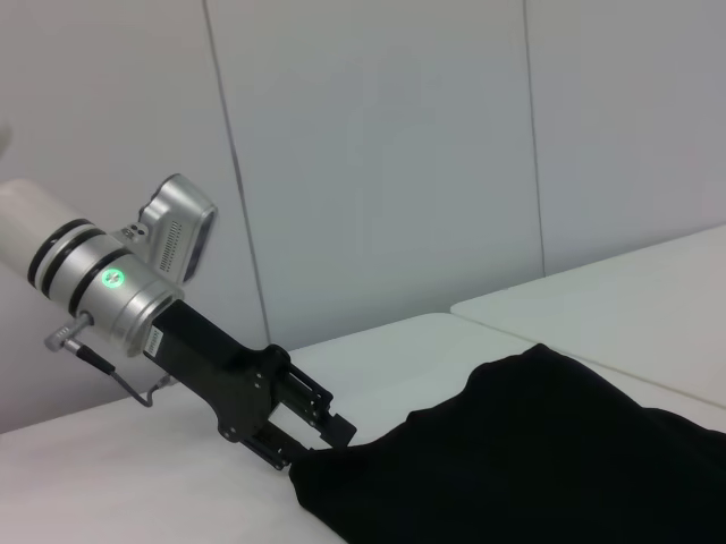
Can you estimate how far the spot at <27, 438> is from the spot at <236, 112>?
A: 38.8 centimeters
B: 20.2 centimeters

A

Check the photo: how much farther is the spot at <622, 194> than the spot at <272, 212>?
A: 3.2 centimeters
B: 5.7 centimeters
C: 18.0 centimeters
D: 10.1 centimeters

C

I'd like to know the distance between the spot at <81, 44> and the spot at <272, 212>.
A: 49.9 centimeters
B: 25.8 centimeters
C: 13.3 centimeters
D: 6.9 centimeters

B

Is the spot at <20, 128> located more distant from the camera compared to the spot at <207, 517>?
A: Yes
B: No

A

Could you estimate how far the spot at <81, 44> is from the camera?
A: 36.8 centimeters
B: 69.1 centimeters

B

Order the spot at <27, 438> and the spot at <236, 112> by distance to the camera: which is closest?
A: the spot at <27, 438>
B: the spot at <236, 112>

A

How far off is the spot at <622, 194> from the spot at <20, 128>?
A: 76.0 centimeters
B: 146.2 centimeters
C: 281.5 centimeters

A

